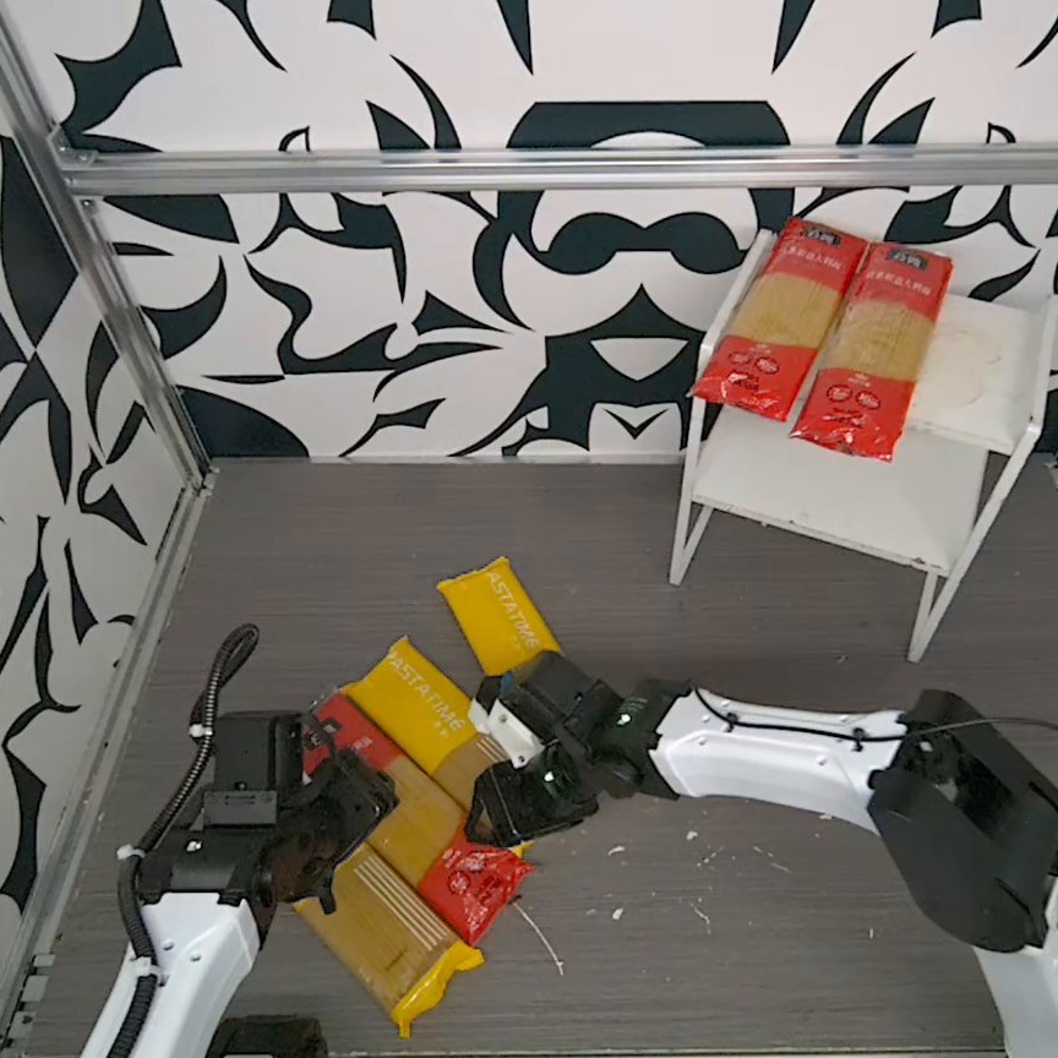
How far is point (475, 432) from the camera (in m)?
1.25
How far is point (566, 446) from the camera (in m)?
1.28
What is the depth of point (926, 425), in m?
0.81
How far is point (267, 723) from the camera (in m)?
0.65
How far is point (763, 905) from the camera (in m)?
0.88
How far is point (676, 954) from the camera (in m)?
0.85
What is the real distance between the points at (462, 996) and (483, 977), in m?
0.02
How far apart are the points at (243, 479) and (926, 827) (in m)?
1.03
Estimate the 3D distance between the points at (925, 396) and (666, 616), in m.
0.40
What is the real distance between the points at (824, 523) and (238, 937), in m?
0.67
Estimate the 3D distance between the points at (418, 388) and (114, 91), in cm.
44.6
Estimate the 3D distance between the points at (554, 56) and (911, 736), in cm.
71.8
